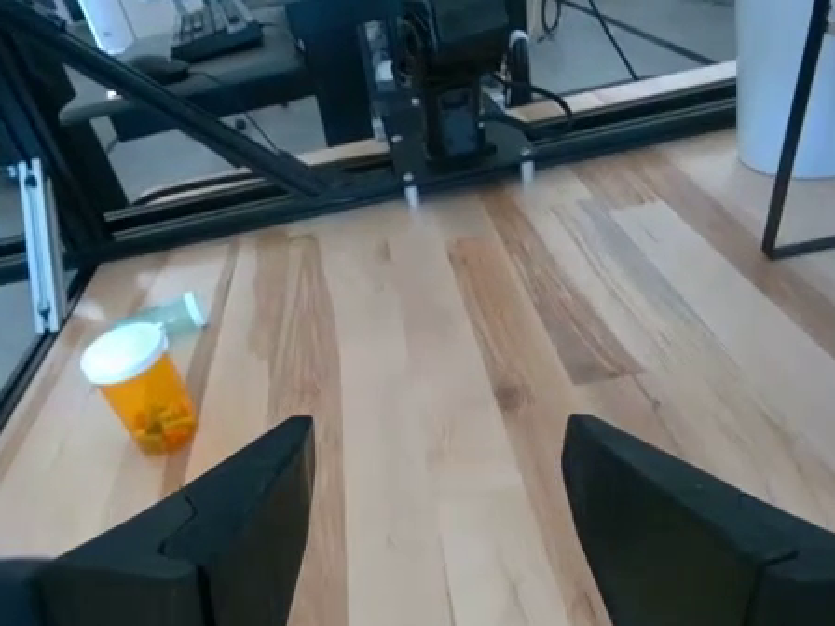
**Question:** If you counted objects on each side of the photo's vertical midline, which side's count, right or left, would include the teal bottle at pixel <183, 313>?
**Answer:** Left.

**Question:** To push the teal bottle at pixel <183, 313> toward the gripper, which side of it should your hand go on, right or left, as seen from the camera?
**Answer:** Left.

